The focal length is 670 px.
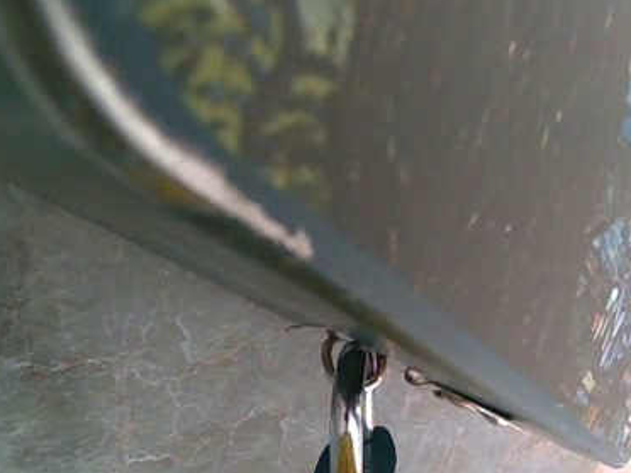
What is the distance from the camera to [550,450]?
0.425 metres

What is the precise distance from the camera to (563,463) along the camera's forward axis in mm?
470

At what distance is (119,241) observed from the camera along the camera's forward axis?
124mm

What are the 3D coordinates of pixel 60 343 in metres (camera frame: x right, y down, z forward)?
(-0.046, 0.019, 0.120)

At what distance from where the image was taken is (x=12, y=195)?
0.350 ft

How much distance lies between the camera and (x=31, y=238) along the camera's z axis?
0.364 ft

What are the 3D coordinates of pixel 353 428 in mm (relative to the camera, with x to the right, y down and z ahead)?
(5, 26, 87)

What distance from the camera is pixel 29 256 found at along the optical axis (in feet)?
0.367

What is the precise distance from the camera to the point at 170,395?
0.476 feet

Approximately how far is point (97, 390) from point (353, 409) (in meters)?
0.064

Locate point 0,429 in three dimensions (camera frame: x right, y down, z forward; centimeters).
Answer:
(-5.5, 3.4, 11.6)

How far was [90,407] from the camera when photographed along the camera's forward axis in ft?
0.425

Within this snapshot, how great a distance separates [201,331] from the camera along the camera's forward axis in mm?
147
